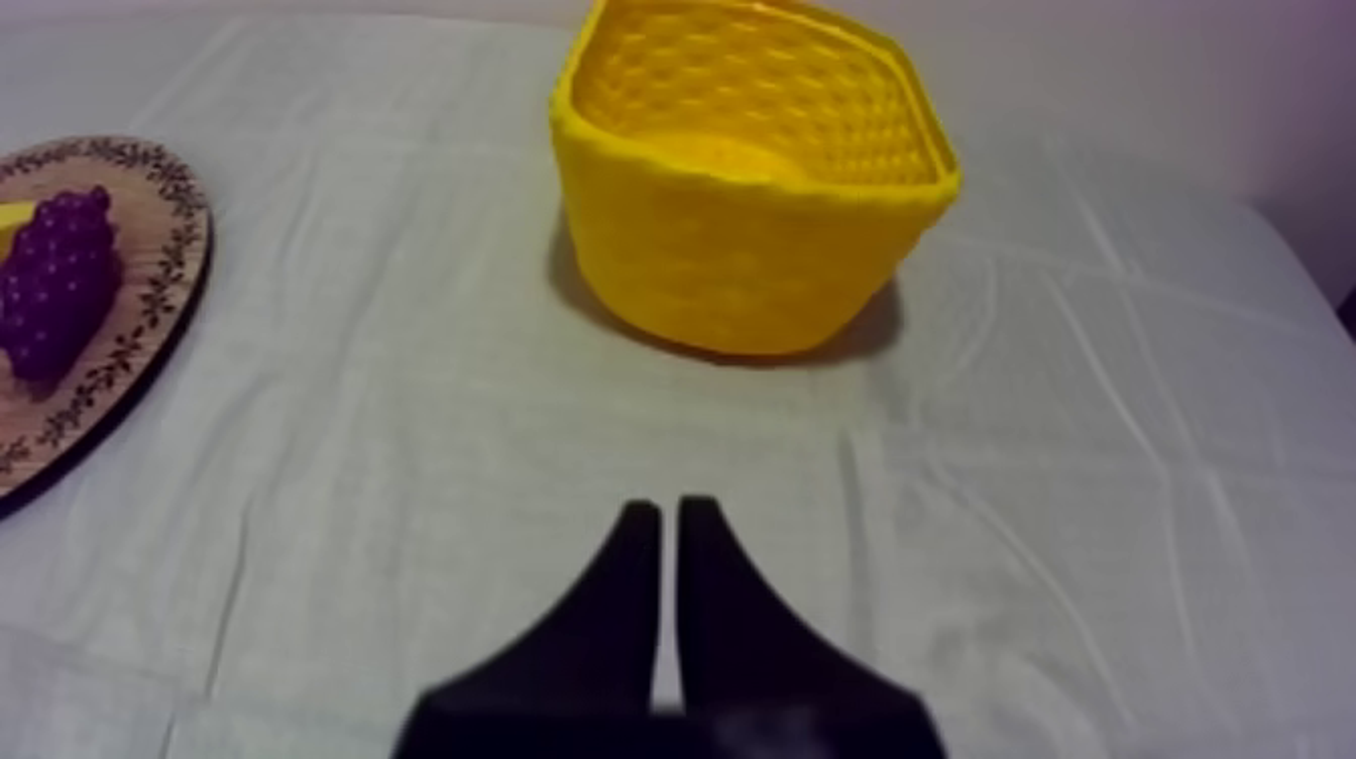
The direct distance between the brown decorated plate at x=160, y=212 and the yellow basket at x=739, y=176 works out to 0.323 m.
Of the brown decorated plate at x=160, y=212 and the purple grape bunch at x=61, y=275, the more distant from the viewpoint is the brown decorated plate.
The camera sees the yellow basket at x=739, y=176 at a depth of 0.282 m.
